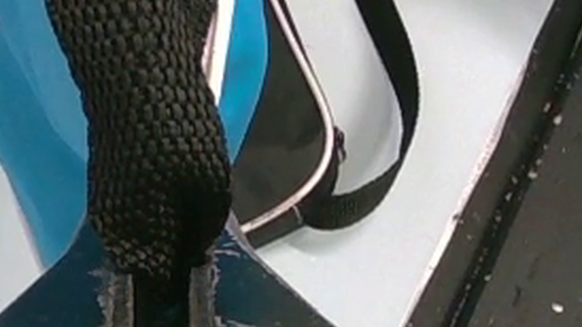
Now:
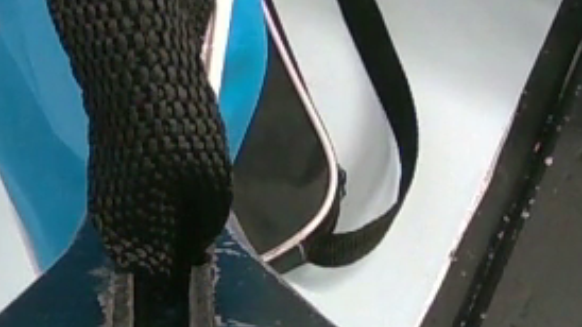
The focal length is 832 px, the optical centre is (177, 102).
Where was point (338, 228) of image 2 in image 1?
[336, 189]
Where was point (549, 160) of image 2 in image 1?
[557, 119]
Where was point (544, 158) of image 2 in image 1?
[553, 117]
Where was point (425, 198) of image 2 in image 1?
[429, 160]
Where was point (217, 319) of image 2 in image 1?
on the gripper
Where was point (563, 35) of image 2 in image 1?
out of view
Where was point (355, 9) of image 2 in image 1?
out of view
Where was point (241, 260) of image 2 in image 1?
on the gripper
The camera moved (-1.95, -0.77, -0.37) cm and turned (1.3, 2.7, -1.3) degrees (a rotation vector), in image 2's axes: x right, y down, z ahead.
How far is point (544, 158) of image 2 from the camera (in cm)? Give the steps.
Match in image 1: (553, 117)
Lens distortion: small
Corrected for the turn = (553, 117) rotated by (-1.3, -2.7, 1.3) degrees = (506, 143)
Parallax in x = 506 - 544 = -38 px
Pixels from centre = 506 - 177 = 329 px
Depth = (focal length * move right - pixels from centre * move ahead) / parallax = (832 * (-1.95) - 329 * (-0.37)) / (-38) = (-1622.4 - (-121.73)) / (-38) = -1500.67 / (-38) = 39.5 cm
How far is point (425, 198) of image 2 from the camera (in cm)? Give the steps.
Match in image 1: (429, 160)
Lens distortion: small
Corrected for the turn = (429, 160) rotated by (-1.3, -2.7, 1.3) degrees = (386, 183)
Parallax in x = 386 - 425 = -39 px
Pixels from centre = 386 - 177 = 209 px
Depth = (focal length * move right - pixels from centre * move ahead) / parallax = (832 * (-1.95) - 209 * (-0.37)) / (-39) = (-1622.4 - (-77.33)) / (-39) = -1545.07 / (-39) = 39.6 cm
